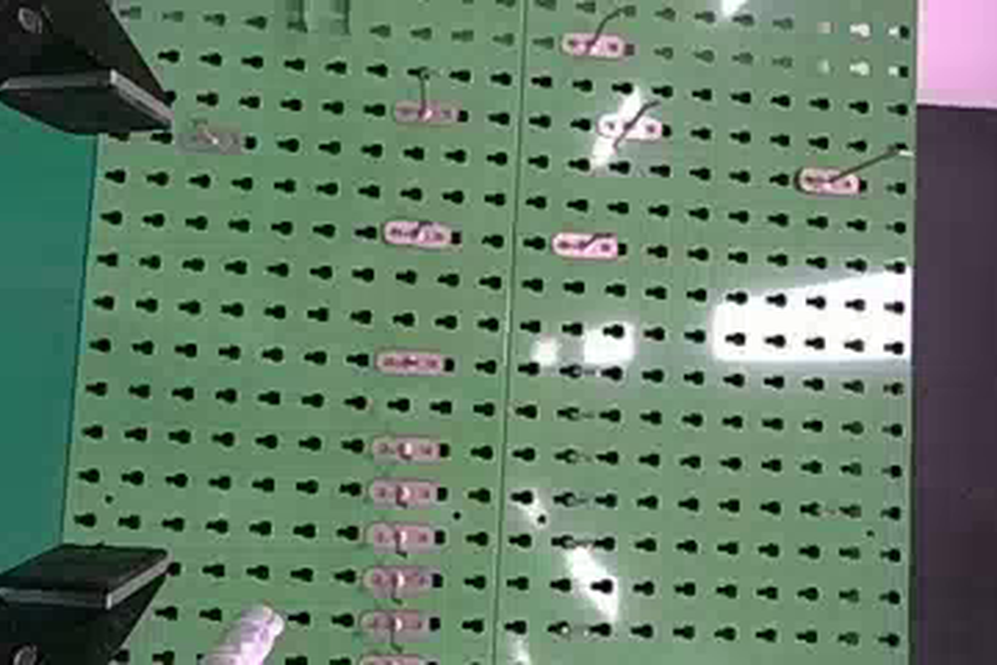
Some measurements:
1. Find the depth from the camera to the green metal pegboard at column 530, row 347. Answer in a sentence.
The green metal pegboard at column 530, row 347 is at a depth of 0.711 meters.
